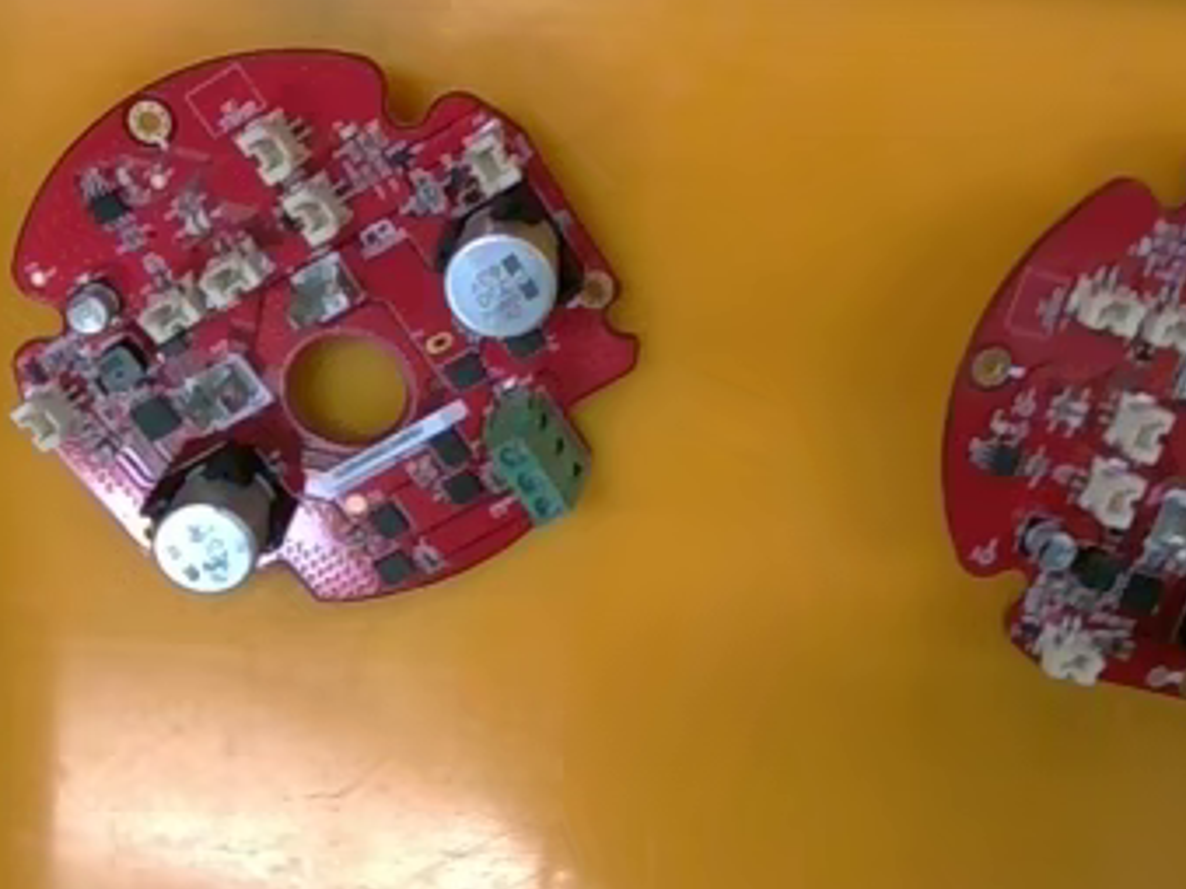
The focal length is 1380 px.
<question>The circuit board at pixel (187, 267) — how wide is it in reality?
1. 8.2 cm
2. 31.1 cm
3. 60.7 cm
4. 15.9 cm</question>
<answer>1.</answer>
